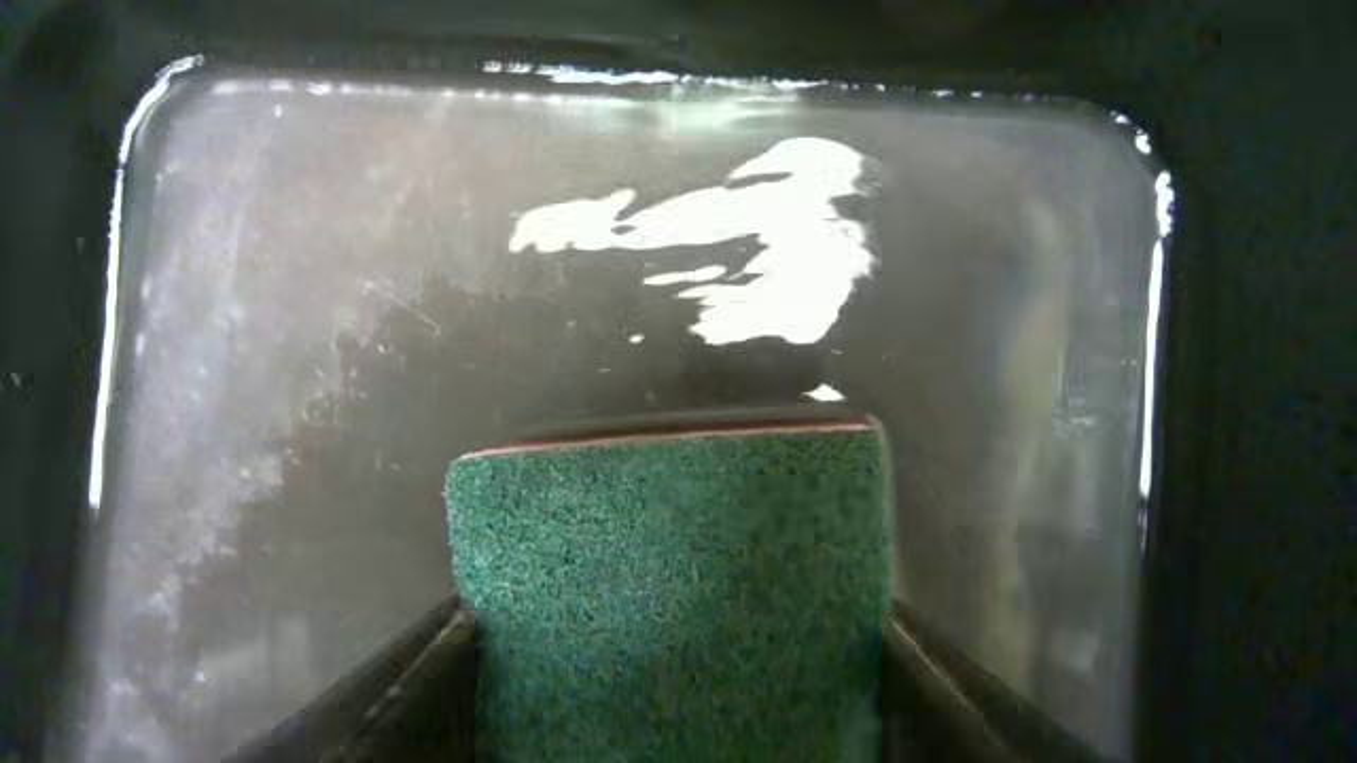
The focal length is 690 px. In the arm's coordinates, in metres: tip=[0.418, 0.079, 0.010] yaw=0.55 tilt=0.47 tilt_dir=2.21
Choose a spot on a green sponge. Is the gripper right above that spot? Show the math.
Green sponge: at (671, 560)
Going straight down, the gripper lands at: (671, 630)
Error right in the image ~ 0.000 m
Error up in the image ~ 0.012 m
Image right, in the arm's axes = (cos(yaw), sin(yaw)) = (cos(0.55), sin(0.55)) = (0.853, 0.523)
Image up, in the arm's axes = (-sin(yaw), cos(yaw)) = (-0.523, 0.853)
Move = error right * image right + error up * image up = 0.000 * (0.853, 0.523) + 0.012 * (-0.523, 0.853) = (-0.006, 0.010) m
Goal = tip + move = (0.418, 0.079) + (-0.006, 0.010) = (0.412, 0.089) m
Length of the move = sqrt((-0.006)**2 + 0.010**2) = 0.012 m
Lined up (within 0.02 m)? 0.012 < 0.02, so yes
